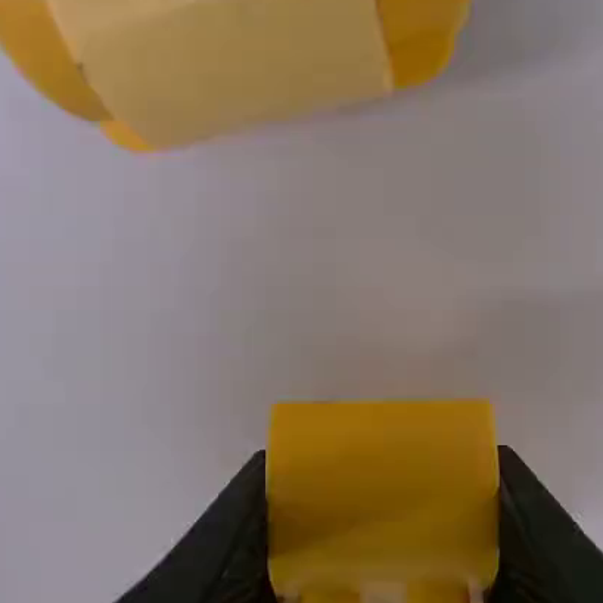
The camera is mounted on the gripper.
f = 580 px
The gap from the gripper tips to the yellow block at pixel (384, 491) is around sixteen millimetres.
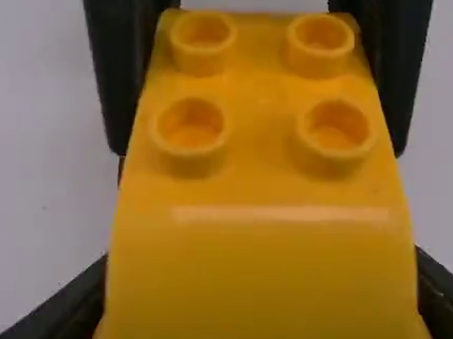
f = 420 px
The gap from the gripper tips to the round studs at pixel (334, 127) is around fifty millimetres.
